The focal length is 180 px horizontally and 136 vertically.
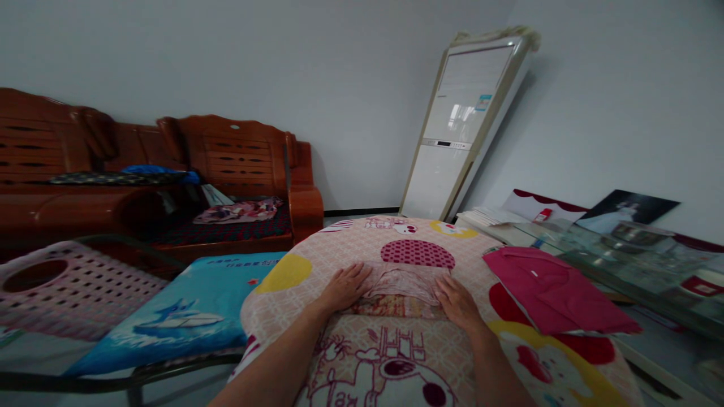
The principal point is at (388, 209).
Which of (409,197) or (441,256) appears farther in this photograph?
(409,197)

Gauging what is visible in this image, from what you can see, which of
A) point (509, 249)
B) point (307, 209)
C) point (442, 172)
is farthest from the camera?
point (442, 172)

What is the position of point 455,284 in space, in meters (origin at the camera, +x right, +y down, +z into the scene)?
(0.177, 0.264, 0.471)

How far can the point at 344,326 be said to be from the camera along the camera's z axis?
35.2cm

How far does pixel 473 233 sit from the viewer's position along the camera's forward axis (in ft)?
2.727

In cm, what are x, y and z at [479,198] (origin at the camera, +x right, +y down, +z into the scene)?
(82.4, -13.1, 161.5)

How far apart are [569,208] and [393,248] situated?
1.264 meters

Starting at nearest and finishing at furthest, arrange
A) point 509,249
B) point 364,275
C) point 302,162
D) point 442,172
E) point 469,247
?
point 364,275, point 509,249, point 469,247, point 302,162, point 442,172

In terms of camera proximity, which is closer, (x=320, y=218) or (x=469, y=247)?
(x=469, y=247)

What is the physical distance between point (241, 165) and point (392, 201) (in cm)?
123.7

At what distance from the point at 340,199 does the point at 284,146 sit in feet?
2.788

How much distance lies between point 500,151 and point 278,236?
5.527ft

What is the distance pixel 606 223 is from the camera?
913 mm

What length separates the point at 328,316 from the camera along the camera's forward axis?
1.120 feet

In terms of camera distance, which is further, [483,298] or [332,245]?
[332,245]

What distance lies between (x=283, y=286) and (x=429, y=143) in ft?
4.803

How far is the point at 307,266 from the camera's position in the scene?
50.0 centimetres

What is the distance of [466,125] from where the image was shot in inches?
60.90

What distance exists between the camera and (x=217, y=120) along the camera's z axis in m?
0.976

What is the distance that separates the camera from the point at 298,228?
0.888m

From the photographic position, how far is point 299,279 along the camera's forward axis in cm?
44.7

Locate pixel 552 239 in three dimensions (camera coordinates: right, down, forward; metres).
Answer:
(0.786, 0.192, 0.855)

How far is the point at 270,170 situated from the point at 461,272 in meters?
1.317
